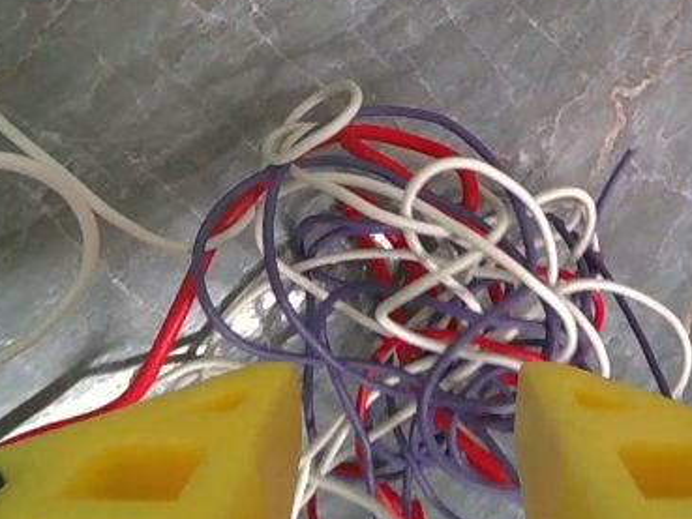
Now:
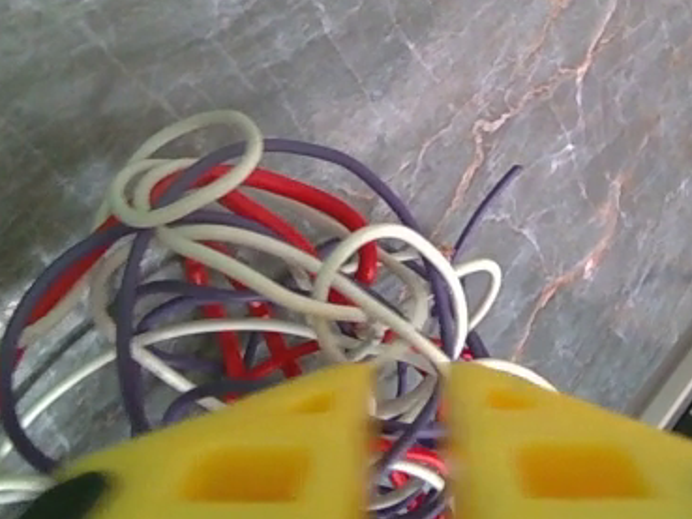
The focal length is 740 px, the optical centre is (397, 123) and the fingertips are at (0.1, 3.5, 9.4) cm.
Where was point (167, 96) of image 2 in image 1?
[321, 77]
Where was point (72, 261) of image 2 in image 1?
[242, 193]
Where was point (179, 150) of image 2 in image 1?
[319, 115]
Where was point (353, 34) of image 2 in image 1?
[476, 18]
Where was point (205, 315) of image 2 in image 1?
[359, 244]
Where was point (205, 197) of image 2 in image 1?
[315, 141]
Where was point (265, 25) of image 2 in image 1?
[396, 16]
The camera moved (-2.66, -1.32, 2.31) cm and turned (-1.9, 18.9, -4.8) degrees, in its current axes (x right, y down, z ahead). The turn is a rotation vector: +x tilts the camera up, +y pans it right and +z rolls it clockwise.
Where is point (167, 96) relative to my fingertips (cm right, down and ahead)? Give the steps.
In image 1: (321, 77)
Lens distortion: small
With the camera's turn undone = (321, 77) rotated by (1.9, -18.9, 4.8) degrees = (61, 29)
Disparity in x = 61 - 167 = -106 px
Pixels from centre = 61 - 397 = -336 px
Depth = (focal length × move right - pixels from centre × move ahead) / disparity = (740 × (-2.66) - (-336) × 2.31) / (-106) = (-1968.4 - (-776.16)) / (-106) = -1192.24 / (-106) = 11.2 cm
Right of the camera = (x - centre x) × depth / focal length = (167 - 397) × 11.2 / 740 = -3.5 cm
Down from the camera = (y - centre y) × depth / focal length = (96 - 123) × 11.2 / 740 = -0.4 cm
From the fingertips = (right, down, depth) - fingertips = (-3.5, -0.4, 11.2) - (0.1, 3.5, 9.4) = (-3.6, -3.9, 1.8) cm
Would closing now pinch that exact spot? no
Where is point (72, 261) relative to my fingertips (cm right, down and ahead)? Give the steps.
In image 1: (242, 193)
Lens distortion: small
With the camera's turn undone = (242, 193) rotated by (1.9, -18.9, 4.8) degrees = (-47, 150)
Disparity in x = -47 - 72 = -119 px
Pixels from centre = -47 - 397 = -444 px
Depth = (focal length × move right - pixels from centre × move ahead) / disparity = (740 × (-2.66) - (-444) × 2.31) / (-119) = (-1968.4 - (-1025.64)) / (-119) = -942.76 / (-119) = 7.9 cm
Right of the camera = (x - centre x) × depth / focal length = (72 - 397) × 7.9 / 740 = -3.5 cm
Down from the camera = (y - centre y) × depth / focal length = (261 - 123) × 7.9 / 740 = 1.5 cm
From the fingertips = (right, down, depth) - fingertips = (-3.5, 1.5, 7.9) - (0.1, 3.5, 9.4) = (-3.6, -2.0, -1.5) cm
Would closing now pinch that exact spot? no
